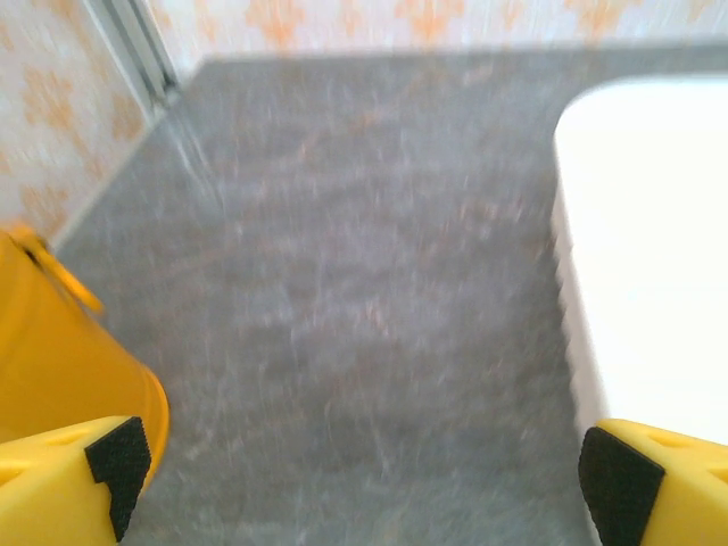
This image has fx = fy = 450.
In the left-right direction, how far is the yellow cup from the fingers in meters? Left by 0.100 m
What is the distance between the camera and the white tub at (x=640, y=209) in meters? Around 0.255 m
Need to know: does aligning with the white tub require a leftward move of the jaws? No
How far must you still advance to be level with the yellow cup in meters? Around 0.049 m
